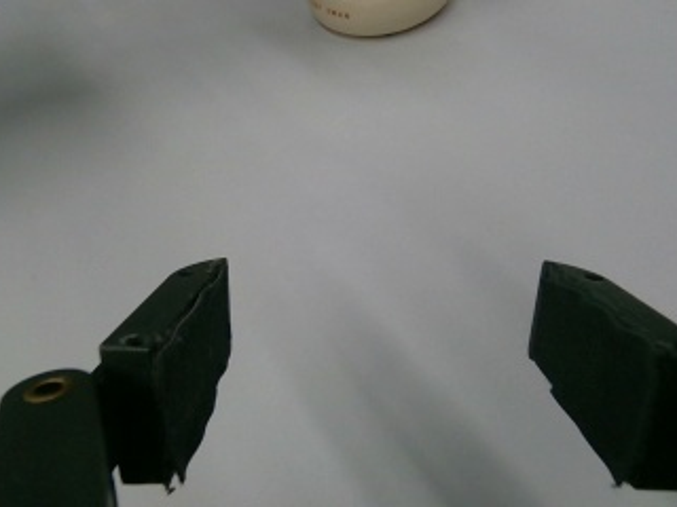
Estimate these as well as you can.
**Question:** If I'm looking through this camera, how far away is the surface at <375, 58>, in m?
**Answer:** approximately 0.291 meters

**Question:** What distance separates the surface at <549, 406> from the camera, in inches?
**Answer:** approximately 6.3 inches

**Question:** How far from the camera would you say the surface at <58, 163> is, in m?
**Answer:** approximately 0.293 meters

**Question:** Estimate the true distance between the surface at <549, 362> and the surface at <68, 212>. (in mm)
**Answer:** approximately 266 millimeters

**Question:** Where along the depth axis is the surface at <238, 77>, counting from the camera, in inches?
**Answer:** approximately 12.1 inches

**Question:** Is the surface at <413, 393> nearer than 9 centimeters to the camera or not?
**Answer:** no

